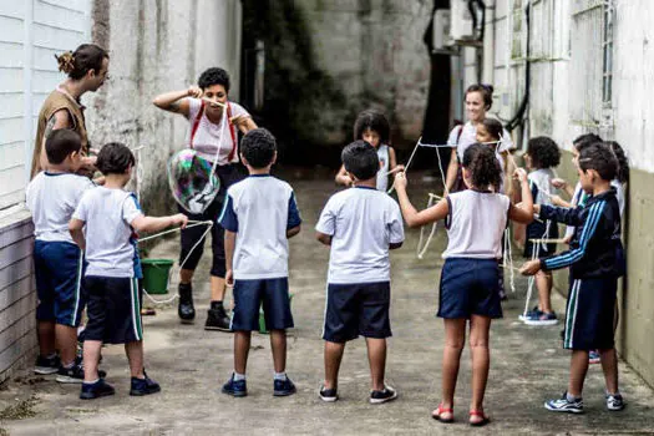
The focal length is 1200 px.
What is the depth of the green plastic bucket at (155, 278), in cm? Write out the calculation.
Endpoints: (157, 258), (157, 294)
Real size ≈ 27.5 cm
Size in the image = 294 − 258 = 36 px
Depth = focal length × real size / size in the image = 1200 × 27.5 / 36 = 916.7 cm
